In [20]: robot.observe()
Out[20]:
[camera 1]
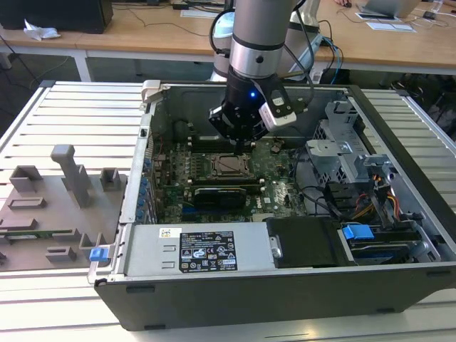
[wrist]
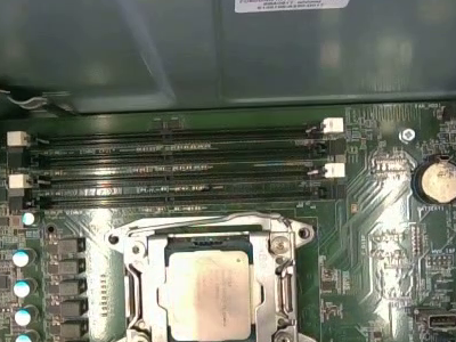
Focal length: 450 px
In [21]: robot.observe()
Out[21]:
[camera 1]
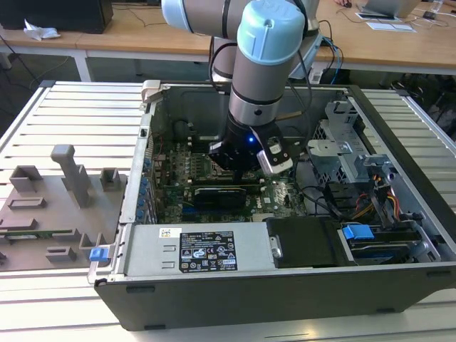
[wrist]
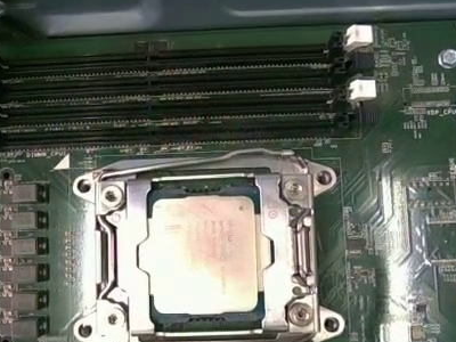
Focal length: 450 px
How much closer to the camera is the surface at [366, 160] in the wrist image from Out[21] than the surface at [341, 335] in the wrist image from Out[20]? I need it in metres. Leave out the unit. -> 0.04
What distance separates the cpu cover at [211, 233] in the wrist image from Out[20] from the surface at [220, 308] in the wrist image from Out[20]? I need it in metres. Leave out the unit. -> 0.04
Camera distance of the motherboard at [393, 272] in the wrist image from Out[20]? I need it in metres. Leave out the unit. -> 0.22
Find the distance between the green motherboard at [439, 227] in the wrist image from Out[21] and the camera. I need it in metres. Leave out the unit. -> 0.18
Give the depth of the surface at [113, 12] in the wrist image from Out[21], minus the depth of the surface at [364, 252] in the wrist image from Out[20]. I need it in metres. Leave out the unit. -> -0.04
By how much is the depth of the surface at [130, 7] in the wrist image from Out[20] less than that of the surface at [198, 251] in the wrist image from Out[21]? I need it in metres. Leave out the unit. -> 0.04
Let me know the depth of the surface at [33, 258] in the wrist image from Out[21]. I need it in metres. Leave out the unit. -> 0.17
